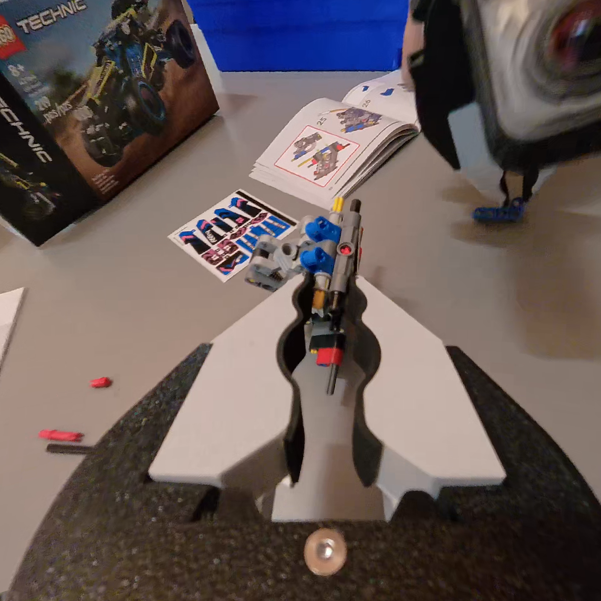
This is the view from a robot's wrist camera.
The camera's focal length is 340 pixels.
[request] The point at 590,23 and the point at 66,196: which of them is farther from the lens?
A. the point at 590,23 B. the point at 66,196
[reply] B
[request] The point at 237,208 and the point at 473,395: which one is nearer to the camera?
A. the point at 237,208 B. the point at 473,395
[reply] B
[request] Work out how far the point at 371,405 is from the camera's viewpoint.
A. 7.6 cm B. 4.4 cm
[reply] A
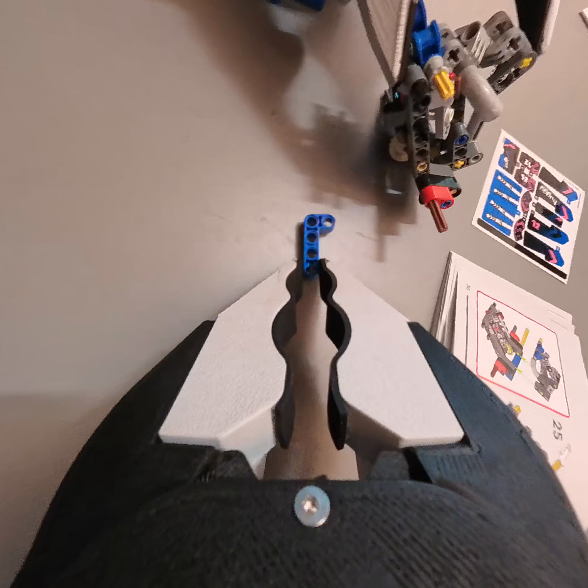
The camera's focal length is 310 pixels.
[request] The point at 380,415 and the point at 318,577: which of them is farther from the lens?
A. the point at 318,577 B. the point at 380,415
[reply] B
[request] The point at 63,414 and the point at 453,209: which one is nearer to the camera?
A. the point at 63,414 B. the point at 453,209
[reply] A
[request] Work out how far the point at 28,68 is from the camera's viewpoint.
A. 13.7 cm B. 9.0 cm
[reply] A
